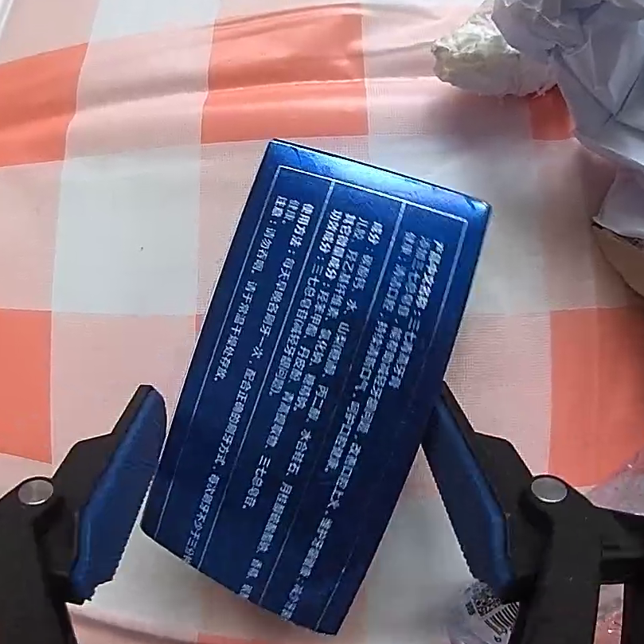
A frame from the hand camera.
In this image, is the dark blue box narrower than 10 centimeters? yes
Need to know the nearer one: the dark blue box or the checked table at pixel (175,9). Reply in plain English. Comparing how far the dark blue box and the checked table are from the camera, the nearer is the dark blue box.
